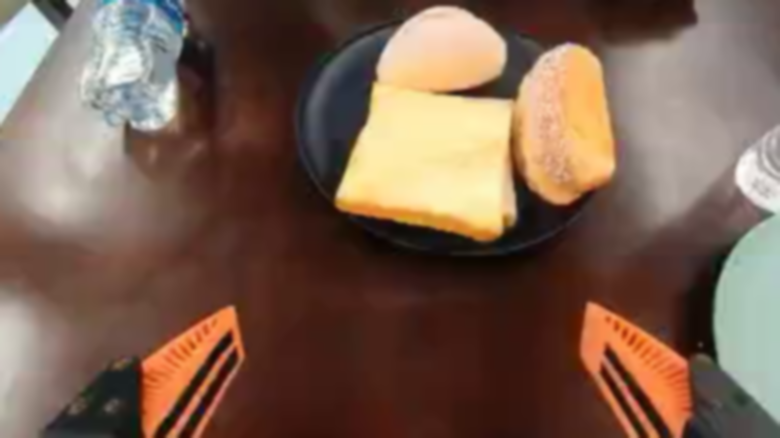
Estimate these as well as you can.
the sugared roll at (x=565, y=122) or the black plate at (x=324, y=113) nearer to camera the sugared roll
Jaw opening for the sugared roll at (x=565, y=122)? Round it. approx. 7 cm
